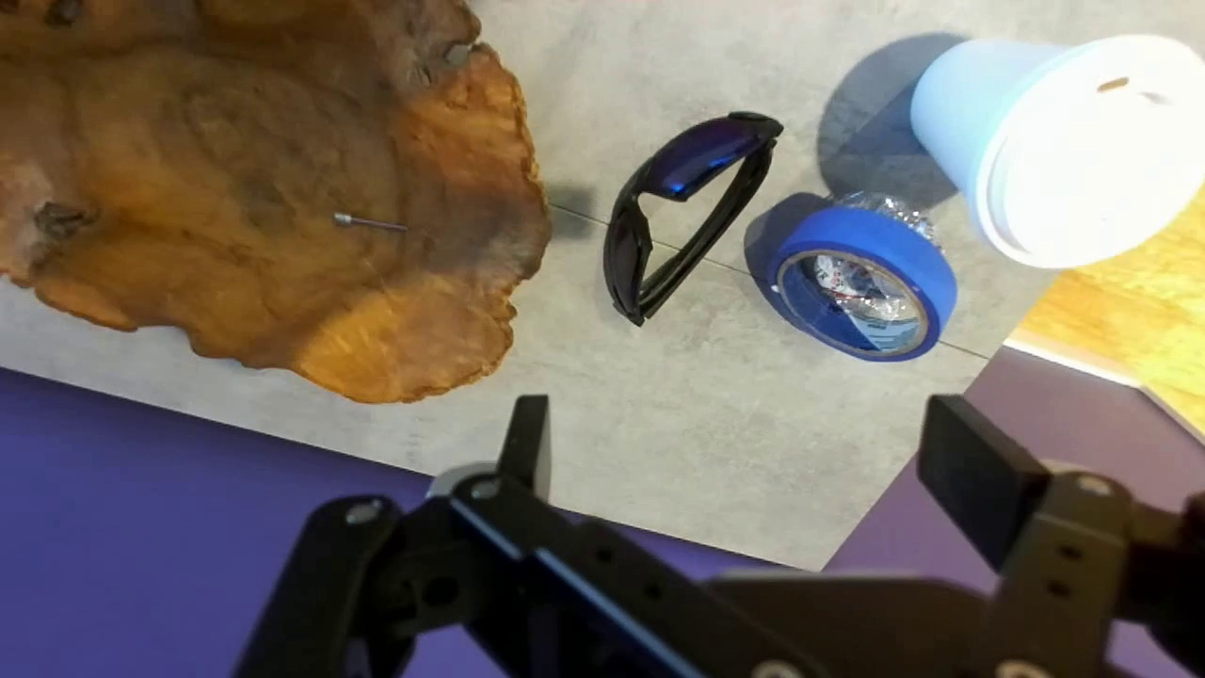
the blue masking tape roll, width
3.4 inches

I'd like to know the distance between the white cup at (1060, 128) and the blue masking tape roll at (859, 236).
3.5 inches

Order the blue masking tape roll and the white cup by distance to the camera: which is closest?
The white cup

